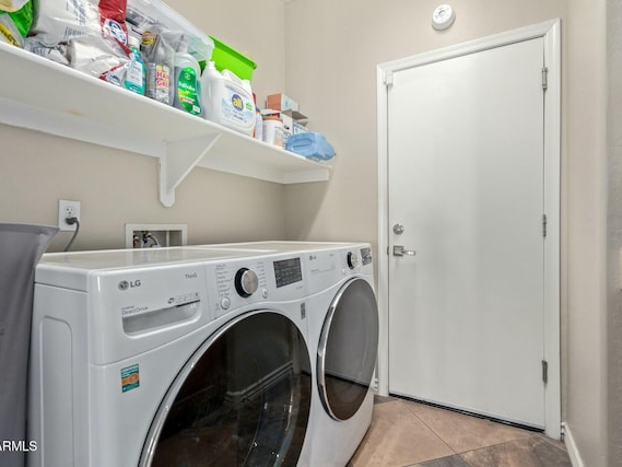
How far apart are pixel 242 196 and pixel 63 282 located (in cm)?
144

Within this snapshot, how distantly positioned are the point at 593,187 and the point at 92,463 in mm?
1670

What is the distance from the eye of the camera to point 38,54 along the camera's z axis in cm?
90

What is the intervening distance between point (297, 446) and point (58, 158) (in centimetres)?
126

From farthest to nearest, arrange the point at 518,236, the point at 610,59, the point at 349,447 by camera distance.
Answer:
the point at 518,236
the point at 349,447
the point at 610,59

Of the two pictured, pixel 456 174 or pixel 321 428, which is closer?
pixel 321 428

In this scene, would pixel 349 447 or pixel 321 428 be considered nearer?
pixel 321 428

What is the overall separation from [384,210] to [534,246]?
0.79 meters

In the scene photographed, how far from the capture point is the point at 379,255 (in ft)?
6.84

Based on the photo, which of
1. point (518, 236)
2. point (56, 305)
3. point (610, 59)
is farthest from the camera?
point (518, 236)

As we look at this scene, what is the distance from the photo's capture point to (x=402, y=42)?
202 centimetres

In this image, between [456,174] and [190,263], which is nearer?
[190,263]

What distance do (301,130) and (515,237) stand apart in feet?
4.46

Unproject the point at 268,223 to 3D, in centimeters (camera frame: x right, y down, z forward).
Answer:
(-29, -7, 228)

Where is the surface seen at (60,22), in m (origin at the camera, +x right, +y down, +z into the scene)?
(-0.68, -0.58, 0.92)

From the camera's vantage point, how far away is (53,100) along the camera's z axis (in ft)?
3.46

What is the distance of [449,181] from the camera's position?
74.8 inches

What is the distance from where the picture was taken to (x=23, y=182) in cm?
111

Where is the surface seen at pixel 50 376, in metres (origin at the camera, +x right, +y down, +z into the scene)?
(-0.51, 0.28, 0.66)

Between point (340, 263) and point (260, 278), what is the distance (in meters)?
0.51

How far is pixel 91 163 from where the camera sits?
1.29m

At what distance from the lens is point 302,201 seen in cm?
236

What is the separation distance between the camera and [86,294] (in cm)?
59
